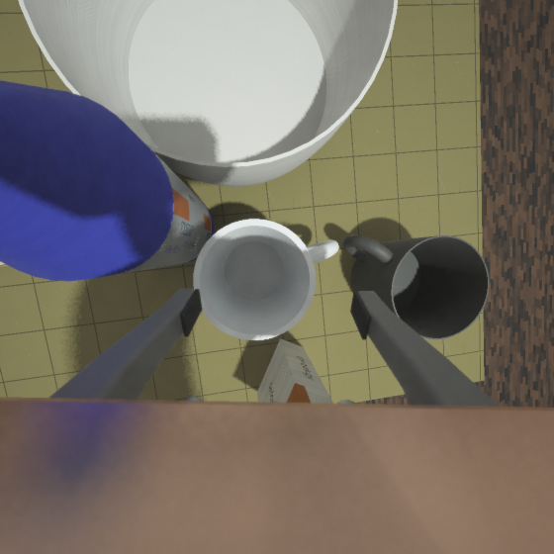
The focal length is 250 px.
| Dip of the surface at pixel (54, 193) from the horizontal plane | 64 degrees |
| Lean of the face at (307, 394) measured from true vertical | 0 degrees |
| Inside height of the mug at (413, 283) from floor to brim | 7.1 centimetres |
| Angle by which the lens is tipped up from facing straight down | 8 degrees |
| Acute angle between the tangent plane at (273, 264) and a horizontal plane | 0 degrees |
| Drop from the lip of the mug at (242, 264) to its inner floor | 7.8 centimetres |
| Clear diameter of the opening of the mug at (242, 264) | 6.8 centimetres |
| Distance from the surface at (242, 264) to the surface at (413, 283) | 17.3 centimetres |
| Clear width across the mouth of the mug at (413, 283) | 7.4 centimetres |
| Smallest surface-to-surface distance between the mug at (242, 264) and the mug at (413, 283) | 1.2 centimetres |
